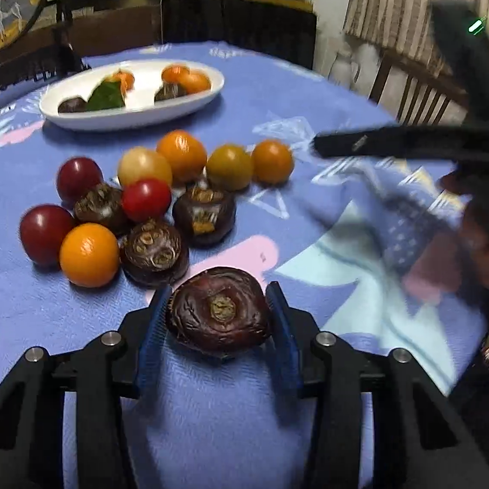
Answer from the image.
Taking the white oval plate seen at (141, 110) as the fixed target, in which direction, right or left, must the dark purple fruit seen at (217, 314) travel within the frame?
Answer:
left
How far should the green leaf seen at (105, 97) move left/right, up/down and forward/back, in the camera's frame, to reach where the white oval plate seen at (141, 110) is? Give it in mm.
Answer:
right: 48, down: 28, back: 14
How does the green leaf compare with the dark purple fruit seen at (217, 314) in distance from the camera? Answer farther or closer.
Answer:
farther
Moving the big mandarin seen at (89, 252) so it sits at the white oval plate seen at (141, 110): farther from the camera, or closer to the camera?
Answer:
farther
